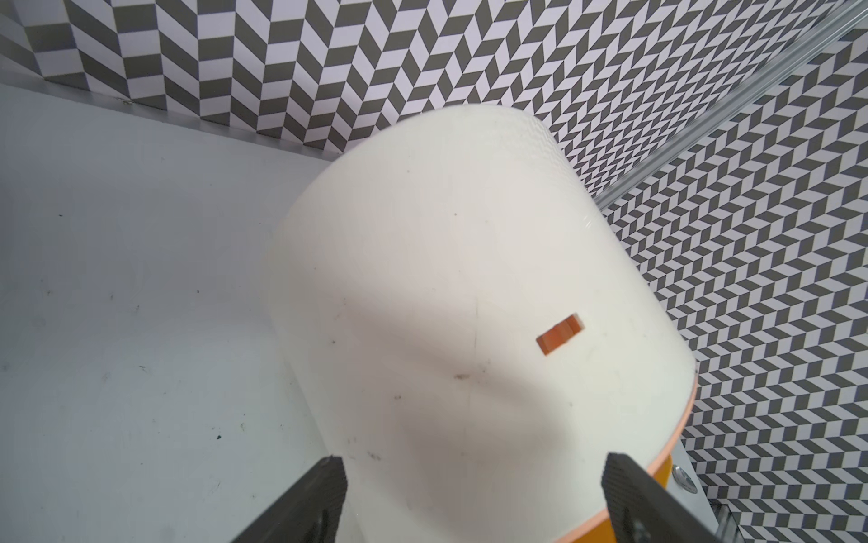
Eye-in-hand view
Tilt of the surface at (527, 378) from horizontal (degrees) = 35
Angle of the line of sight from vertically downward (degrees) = 43
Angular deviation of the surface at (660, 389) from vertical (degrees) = 82
